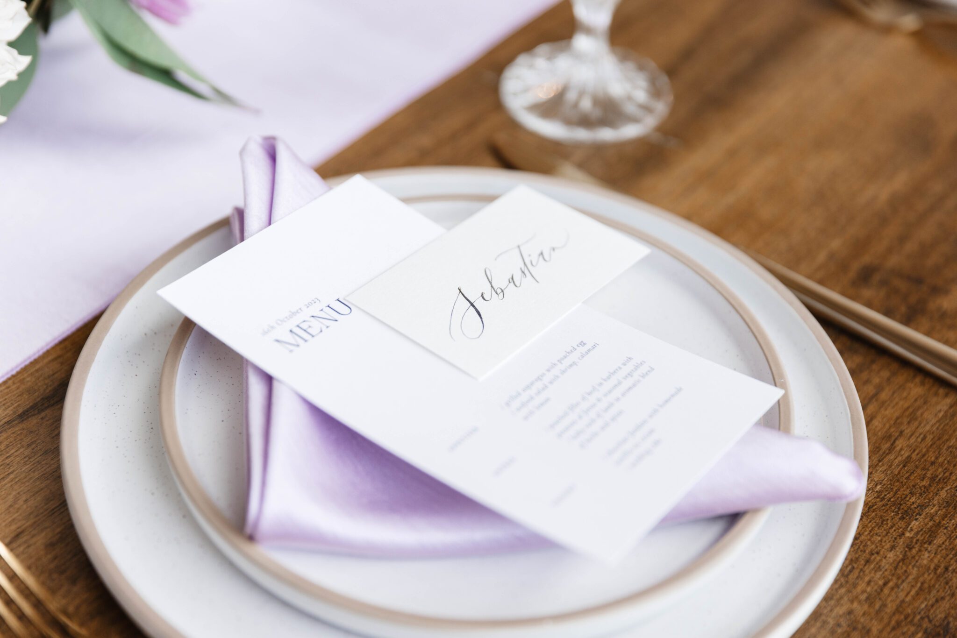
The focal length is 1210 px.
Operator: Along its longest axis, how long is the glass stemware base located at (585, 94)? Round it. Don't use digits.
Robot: Seven centimetres.
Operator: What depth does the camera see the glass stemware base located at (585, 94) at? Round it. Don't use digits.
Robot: Fifty centimetres.
